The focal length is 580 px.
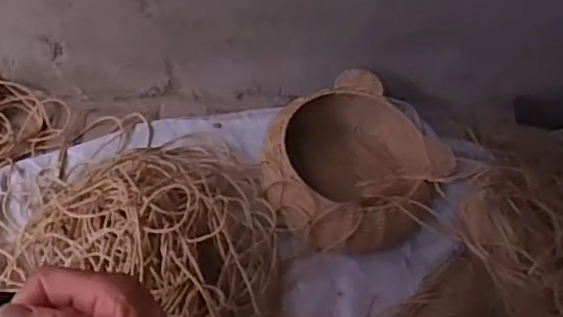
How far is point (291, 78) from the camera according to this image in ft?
4.243

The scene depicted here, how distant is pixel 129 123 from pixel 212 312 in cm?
47.7

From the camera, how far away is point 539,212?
1.025m

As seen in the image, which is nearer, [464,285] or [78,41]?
[464,285]

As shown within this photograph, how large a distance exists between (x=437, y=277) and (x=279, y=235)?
0.952ft

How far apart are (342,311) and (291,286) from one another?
10.3 cm

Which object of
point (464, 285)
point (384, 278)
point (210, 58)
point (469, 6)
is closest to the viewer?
point (464, 285)

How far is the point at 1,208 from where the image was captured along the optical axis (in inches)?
39.56

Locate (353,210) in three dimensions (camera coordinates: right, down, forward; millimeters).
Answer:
(119, 90, 997)

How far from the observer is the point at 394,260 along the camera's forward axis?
1.110 metres

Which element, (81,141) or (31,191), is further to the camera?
(81,141)

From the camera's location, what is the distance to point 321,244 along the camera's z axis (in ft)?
3.449

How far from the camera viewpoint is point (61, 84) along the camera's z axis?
1183 millimetres

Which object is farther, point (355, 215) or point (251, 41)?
point (251, 41)

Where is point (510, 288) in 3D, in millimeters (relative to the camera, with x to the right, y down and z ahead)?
(345, 199, 909)

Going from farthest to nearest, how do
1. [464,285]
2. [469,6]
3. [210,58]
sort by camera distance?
[469,6] → [210,58] → [464,285]

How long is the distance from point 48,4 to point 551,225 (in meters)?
0.951

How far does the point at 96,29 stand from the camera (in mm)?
1101

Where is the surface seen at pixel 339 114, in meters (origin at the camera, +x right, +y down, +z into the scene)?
(0.120, -0.090, 1.271)

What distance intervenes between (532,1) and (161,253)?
1078 mm

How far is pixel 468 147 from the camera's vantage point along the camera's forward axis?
1.251 metres

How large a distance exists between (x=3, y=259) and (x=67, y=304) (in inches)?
28.95

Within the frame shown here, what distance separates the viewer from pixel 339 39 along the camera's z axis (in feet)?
4.054
